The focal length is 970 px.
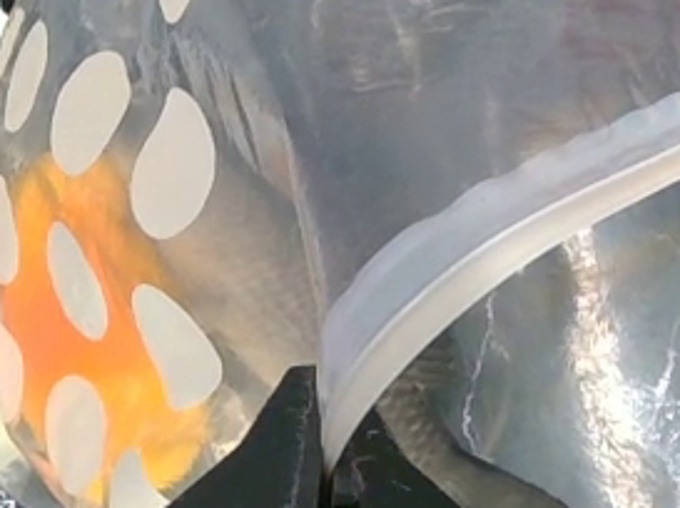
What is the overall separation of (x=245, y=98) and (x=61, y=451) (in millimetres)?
102

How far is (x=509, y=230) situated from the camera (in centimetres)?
11.7

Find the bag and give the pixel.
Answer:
(541, 38)

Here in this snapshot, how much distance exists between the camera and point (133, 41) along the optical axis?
213mm

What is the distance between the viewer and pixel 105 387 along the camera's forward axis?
20.8 centimetres

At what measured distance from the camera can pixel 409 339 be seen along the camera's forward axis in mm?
114

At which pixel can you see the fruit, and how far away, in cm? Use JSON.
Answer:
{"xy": [80, 337], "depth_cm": 21.7}

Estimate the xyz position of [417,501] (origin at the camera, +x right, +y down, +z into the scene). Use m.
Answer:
(0.008, 0.025, 0.096)

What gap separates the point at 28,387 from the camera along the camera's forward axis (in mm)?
239

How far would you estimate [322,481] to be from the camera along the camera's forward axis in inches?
4.07

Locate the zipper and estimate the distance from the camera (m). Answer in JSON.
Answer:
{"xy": [541, 225], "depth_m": 0.118}

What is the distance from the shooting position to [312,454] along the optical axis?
110mm

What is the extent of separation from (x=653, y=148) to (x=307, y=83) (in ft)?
0.216

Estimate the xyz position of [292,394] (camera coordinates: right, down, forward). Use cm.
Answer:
(-0.6, 1.9, 13.3)

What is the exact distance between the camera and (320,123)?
161 mm

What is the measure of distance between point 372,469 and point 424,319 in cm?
1.9

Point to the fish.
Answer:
(472, 486)
